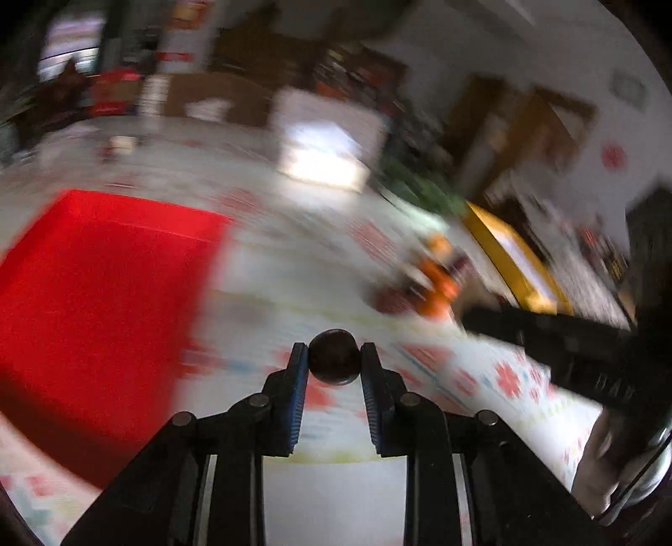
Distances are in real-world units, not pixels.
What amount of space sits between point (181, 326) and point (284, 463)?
11.8 cm

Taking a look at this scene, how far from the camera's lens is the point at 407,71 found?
126.95 inches

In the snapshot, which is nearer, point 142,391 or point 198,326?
point 142,391

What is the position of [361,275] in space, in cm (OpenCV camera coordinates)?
(2.9, -0.8, 27.9)

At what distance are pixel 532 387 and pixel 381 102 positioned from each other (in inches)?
116.78

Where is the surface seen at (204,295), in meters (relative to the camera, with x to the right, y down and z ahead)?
(-0.106, 0.010, 0.191)

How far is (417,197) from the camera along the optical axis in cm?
45.0

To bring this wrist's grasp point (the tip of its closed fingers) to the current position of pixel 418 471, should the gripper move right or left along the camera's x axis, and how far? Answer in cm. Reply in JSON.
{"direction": "right", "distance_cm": 2.1}

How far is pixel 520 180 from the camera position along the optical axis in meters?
1.384

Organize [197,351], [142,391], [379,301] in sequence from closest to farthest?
[142,391]
[197,351]
[379,301]

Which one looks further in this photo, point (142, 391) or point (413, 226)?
point (413, 226)

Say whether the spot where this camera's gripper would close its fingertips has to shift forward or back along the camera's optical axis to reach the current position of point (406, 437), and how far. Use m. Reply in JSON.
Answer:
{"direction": "back", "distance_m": 0.063}

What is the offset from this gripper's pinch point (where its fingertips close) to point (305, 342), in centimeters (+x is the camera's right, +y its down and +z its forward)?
(-2.2, 1.1, 6.7)

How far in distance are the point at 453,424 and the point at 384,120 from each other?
305.6 cm

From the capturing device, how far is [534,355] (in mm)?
105

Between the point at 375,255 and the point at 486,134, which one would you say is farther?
the point at 486,134

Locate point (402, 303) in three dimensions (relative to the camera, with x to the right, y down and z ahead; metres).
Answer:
(0.069, 0.020, 0.252)

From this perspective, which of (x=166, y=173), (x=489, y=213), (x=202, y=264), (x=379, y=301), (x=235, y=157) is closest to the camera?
(x=202, y=264)

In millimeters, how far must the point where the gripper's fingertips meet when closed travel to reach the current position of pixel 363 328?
101

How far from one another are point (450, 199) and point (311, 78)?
2765 millimetres

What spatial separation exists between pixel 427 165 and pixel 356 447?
3974 millimetres

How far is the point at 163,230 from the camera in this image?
214 millimetres

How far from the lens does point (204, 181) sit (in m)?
0.309

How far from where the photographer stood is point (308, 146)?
37.7 centimetres

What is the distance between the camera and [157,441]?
0.054m

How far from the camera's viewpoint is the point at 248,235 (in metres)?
0.261

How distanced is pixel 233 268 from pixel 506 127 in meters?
3.109
